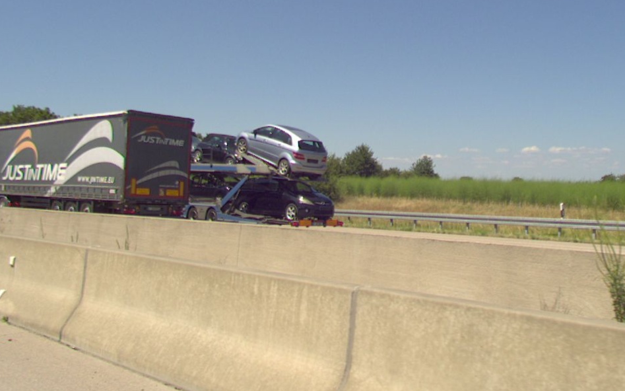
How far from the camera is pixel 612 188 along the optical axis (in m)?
31.3

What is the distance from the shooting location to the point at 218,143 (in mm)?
23235

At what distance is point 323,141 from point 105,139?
7934 mm

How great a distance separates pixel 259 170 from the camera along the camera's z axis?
82.5ft

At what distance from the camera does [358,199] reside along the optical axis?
23.3 meters

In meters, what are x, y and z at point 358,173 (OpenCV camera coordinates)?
(1.63, -0.78, 23.37)

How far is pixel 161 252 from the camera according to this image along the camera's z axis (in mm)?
9658

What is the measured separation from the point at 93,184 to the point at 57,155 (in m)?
3.72

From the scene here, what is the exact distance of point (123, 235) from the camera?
1063cm

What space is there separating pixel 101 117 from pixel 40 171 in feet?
17.5

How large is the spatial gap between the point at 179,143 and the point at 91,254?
11.2m

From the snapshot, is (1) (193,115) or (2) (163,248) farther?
(1) (193,115)

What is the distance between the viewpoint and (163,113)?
71.6ft

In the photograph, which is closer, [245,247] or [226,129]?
[245,247]

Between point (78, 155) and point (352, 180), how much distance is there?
10397mm

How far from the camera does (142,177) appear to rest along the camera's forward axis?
22.4 m

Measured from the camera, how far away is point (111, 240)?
10783 millimetres

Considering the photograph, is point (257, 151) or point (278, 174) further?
point (257, 151)

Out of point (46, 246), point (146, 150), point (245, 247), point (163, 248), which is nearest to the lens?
point (245, 247)

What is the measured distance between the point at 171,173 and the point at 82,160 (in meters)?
5.33

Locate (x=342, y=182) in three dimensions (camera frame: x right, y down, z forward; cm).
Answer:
(107, -46, 2314)

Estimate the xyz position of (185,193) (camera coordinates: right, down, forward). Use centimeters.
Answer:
(-416, -7, 2249)

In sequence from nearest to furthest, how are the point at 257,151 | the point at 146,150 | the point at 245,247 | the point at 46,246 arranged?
the point at 245,247
the point at 46,246
the point at 146,150
the point at 257,151
